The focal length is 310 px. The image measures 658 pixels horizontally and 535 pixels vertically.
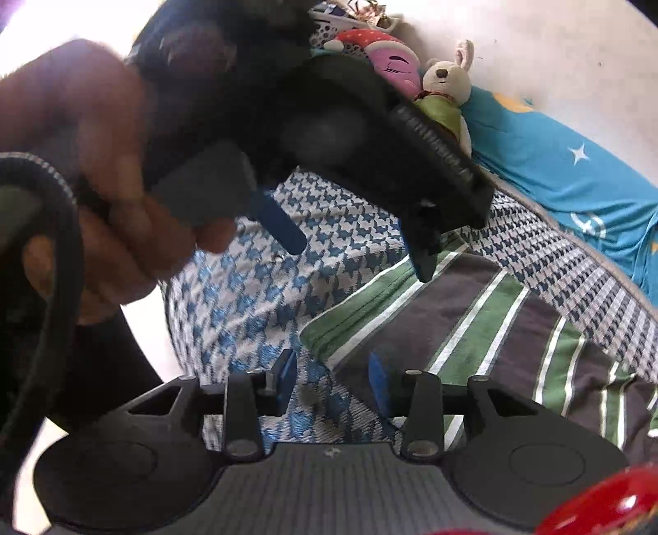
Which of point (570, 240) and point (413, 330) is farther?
point (570, 240)

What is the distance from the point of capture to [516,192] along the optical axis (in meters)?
0.45

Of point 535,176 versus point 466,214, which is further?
point 535,176

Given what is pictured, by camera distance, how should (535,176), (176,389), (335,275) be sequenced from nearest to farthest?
(176,389) → (335,275) → (535,176)

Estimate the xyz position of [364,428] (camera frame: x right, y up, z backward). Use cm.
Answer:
(1.7, -7.6, -15.2)

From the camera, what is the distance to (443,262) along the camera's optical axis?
0.863 ft

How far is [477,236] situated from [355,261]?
17.0 centimetres

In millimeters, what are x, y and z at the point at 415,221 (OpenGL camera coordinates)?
(36, 27, -128)

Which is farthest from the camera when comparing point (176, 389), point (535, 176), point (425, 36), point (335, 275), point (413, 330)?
point (425, 36)

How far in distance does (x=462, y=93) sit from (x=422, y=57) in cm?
28.8

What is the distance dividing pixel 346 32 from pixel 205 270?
0.70m

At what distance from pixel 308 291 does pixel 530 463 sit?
7.41 inches

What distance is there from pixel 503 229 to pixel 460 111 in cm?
28.5

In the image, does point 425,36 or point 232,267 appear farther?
point 425,36

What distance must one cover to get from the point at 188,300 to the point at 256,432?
7.36 inches

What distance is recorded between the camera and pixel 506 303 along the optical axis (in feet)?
0.79

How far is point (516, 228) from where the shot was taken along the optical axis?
1.164 feet

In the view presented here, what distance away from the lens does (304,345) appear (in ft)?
0.61

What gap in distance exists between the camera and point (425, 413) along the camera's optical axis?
6.9 cm

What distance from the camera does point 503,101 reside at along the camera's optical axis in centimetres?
45.6

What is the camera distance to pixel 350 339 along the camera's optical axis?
19.3 centimetres

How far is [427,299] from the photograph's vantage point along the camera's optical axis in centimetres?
22.7

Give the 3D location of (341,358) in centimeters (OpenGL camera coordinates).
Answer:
(0.6, -4.4, -18.2)
